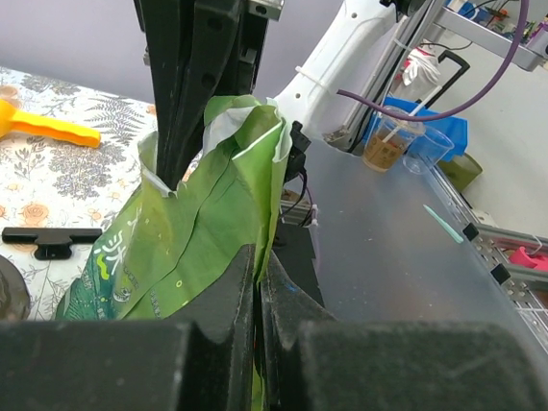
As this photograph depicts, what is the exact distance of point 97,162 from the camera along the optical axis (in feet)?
1.770

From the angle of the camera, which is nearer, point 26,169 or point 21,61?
point 26,169

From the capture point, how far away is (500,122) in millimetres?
2528

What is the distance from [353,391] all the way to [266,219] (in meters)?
0.101

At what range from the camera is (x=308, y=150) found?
80.7cm

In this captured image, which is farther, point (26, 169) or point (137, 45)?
point (137, 45)

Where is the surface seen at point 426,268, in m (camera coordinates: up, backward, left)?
(-0.107, -0.647, -0.259)

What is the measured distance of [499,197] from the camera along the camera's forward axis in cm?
246.4

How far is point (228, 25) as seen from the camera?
183 millimetres

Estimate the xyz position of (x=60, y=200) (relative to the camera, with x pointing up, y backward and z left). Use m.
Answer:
(0.007, -0.462, 0.269)

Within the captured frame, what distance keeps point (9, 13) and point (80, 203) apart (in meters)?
0.408

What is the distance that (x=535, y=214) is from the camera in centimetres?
226.1

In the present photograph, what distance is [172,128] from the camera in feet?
0.735

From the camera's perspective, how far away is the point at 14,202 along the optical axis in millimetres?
436

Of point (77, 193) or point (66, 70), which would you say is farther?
point (66, 70)

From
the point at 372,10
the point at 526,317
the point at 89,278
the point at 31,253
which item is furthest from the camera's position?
the point at 526,317

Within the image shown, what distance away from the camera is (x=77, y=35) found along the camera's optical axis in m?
0.659

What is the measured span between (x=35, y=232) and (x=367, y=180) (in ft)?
2.026

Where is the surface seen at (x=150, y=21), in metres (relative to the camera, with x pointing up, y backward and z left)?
(0.093, -0.188, 0.063)

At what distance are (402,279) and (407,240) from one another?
11.2cm

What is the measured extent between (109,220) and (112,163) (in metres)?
0.118

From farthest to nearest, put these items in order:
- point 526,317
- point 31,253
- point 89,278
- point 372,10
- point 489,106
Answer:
point 489,106
point 526,317
point 372,10
point 31,253
point 89,278

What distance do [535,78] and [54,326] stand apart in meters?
2.964
